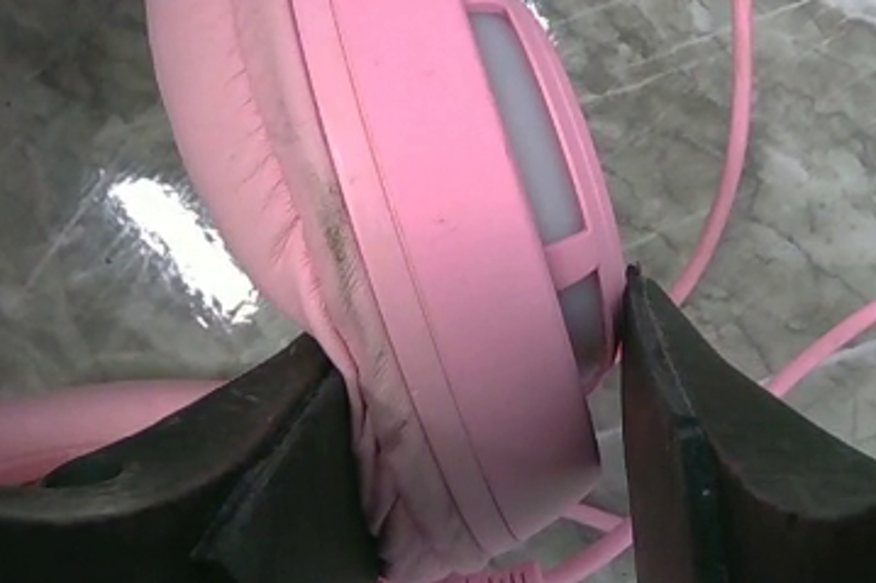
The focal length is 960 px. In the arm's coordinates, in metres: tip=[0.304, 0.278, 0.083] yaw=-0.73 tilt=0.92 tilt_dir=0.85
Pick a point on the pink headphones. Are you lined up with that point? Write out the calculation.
Pink headphones: pixel (381, 128)
Where the gripper would land if it went straight down: (508, 296)
Gap right in the image ~ -0.013 m
Gap up in the image ~ 0.022 m
Image right, in the arm's axes = (cos(yaw), sin(yaw)) = (cos(-0.73), sin(-0.73)) = (0.745, -0.667)
Image up, in the arm's axes = (-sin(yaw), cos(yaw)) = (0.667, 0.745)
Move = gap right * image right + gap up * image up = -0.013 * (0.745, -0.667) + 0.022 * (0.667, 0.745) = (0.005, 0.025) m
Goal = tip + move = (0.304, 0.278) + (0.005, 0.025) = (0.309, 0.303) m
Length of the move = sqrt(0.005**2 + 0.025**2) = 0.025 m
Lined up (within 0.02 m)? 0.025 >= 0.02, so no
